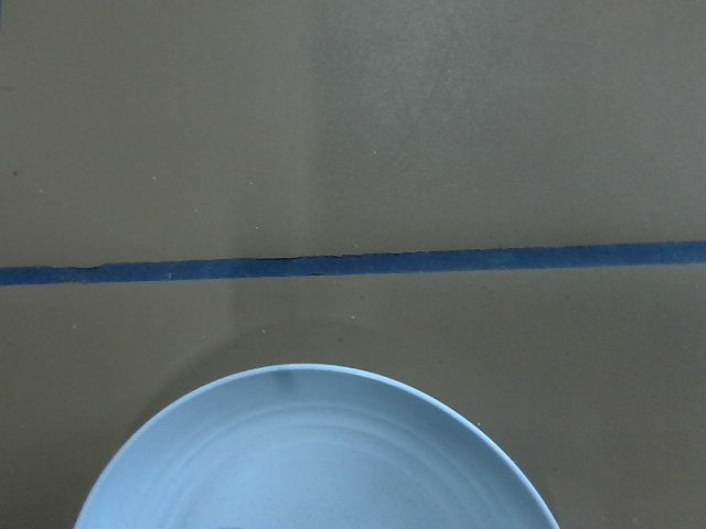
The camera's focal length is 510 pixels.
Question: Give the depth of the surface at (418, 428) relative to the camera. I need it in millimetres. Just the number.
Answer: 229

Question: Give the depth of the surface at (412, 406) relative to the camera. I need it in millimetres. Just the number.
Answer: 226

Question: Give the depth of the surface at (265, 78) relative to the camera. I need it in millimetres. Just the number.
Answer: 267

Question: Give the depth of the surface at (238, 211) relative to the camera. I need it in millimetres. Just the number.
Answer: 262

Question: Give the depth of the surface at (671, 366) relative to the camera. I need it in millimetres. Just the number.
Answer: 229

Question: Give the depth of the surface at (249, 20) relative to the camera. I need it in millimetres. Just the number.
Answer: 271

